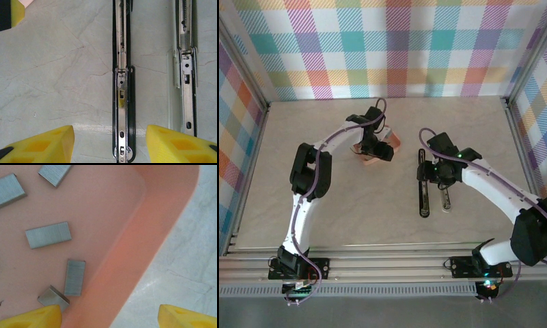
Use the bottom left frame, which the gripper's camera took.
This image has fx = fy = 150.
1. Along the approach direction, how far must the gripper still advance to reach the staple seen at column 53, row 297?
1.6 centimeters
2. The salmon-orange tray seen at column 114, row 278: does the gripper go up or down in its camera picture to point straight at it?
Up
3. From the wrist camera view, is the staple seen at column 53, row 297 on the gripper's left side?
Yes
